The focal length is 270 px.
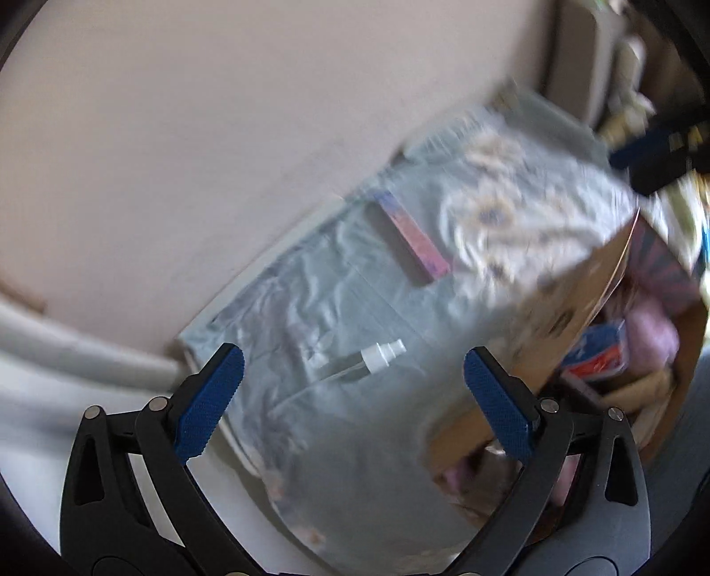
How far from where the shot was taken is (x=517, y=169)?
0.975 feet

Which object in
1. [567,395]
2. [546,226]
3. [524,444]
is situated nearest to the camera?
[524,444]

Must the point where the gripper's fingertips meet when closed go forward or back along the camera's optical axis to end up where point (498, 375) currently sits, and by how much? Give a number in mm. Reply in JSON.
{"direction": "back", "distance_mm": 50}

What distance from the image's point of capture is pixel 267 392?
10.08 inches

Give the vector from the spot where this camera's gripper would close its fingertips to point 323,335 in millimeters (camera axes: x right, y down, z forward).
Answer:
(-29, 10, 138)

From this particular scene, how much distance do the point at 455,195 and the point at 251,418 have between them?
0.34 m

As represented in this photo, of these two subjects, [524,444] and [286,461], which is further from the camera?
[286,461]

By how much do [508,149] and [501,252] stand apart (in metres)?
0.18

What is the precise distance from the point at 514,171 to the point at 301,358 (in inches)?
14.09

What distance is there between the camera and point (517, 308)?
24.2 cm

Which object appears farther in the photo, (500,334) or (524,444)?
(500,334)

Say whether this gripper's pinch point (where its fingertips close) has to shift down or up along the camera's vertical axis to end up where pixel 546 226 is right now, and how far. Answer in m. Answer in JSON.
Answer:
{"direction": "up", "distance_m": 0.115}

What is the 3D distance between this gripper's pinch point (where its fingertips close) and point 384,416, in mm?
134

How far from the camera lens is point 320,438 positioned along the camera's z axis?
234 millimetres

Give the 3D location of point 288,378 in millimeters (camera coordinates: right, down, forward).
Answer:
(-65, 88, 259)

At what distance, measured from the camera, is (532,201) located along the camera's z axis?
283mm

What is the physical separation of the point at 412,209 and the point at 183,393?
291 millimetres

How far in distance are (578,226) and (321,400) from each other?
15.23 inches

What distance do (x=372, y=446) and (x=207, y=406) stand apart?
19.8cm

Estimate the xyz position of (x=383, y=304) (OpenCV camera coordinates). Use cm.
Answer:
(3.0, 1.3, 27.0)

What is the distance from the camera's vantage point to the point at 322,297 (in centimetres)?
28.3

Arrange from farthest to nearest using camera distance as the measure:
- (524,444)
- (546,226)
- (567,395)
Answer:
(546,226), (567,395), (524,444)

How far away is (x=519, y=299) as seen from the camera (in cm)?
24.6

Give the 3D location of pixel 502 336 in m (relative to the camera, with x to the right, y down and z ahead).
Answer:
(0.145, 0.045, 0.232)

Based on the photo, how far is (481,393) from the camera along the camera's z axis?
0.284 ft

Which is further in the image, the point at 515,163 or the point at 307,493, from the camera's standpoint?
the point at 515,163

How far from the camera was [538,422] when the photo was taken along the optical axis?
0.191ft
